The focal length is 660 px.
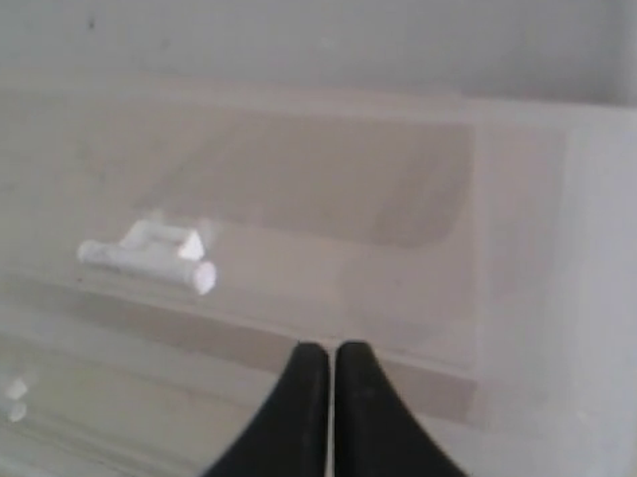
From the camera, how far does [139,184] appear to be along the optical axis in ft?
0.413

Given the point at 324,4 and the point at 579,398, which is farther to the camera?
the point at 579,398

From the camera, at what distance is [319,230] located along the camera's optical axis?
0.117 m

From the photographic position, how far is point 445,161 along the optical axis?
3.69 inches

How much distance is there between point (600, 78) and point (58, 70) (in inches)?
3.18

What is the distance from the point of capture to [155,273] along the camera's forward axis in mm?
126

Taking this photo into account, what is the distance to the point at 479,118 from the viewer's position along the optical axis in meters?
0.083

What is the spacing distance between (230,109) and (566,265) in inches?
2.19

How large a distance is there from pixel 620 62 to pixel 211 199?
0.244 ft

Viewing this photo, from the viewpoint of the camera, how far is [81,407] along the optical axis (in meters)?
0.208

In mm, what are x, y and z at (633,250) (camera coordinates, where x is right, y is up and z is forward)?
(43, -2, 90)

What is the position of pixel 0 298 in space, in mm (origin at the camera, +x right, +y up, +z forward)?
(-82, -15, 176)

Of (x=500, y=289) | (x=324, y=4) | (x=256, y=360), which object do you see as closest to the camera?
(x=324, y=4)

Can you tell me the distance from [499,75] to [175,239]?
7.4cm

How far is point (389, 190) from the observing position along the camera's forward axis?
0.103m

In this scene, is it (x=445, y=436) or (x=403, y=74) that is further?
(x=445, y=436)

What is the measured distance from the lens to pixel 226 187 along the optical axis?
11.7cm

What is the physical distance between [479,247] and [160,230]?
0.062m

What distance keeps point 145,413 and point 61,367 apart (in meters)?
0.027

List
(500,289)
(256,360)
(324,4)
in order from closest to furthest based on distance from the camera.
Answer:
1. (324,4)
2. (500,289)
3. (256,360)

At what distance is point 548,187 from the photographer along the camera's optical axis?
0.293 ft

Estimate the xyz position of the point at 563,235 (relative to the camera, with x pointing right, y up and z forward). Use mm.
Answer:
(35, 0, 94)

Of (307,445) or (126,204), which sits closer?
(307,445)
